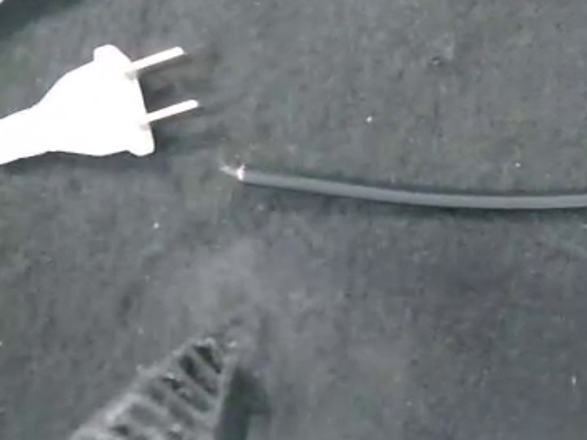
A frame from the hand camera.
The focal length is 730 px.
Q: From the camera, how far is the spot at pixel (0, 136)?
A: approximately 17 cm
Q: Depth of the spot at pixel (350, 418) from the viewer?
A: approximately 16 cm
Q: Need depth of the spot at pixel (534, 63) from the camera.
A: approximately 16 cm
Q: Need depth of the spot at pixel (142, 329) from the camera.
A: approximately 17 cm
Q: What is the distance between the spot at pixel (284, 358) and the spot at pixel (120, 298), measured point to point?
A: approximately 4 cm
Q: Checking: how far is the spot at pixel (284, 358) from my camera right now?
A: approximately 16 cm
